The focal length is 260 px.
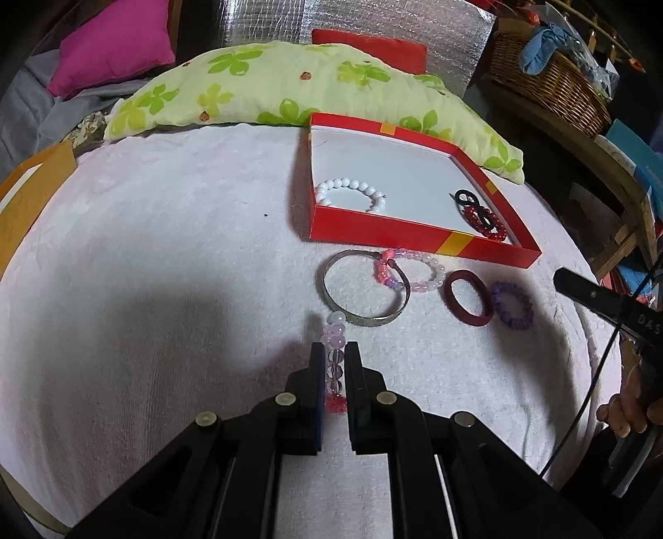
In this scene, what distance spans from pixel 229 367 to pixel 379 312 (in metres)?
0.103

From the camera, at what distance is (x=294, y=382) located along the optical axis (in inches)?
3.46

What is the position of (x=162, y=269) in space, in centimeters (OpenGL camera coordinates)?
(-12.2, 1.1, -15.4)

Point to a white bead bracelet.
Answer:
(352, 193)

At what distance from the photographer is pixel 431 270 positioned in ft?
0.666

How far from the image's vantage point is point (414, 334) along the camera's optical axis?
165 millimetres

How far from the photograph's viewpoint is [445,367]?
154mm

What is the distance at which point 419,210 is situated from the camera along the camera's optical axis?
9.75 inches

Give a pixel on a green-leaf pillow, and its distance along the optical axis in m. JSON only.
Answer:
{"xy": [269, 83], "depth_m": 0.300}

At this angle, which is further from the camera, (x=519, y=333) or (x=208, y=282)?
(x=519, y=333)

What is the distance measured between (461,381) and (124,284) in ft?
0.816

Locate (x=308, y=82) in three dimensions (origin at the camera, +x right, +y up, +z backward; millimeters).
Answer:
(-37, 323, -311)

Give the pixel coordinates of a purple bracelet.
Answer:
(514, 305)

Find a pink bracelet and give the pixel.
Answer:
(410, 270)

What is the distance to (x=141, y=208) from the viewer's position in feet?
0.606

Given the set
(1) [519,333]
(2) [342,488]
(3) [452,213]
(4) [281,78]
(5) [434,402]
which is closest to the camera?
(2) [342,488]

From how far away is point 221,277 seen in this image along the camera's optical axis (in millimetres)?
162

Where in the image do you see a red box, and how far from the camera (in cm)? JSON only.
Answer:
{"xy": [414, 243], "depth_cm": 20.4}

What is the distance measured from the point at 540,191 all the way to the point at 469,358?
3.321ft

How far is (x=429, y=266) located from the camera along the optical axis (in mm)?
205

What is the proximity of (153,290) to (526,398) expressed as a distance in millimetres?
295

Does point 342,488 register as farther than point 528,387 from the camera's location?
No

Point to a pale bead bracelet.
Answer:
[336,353]
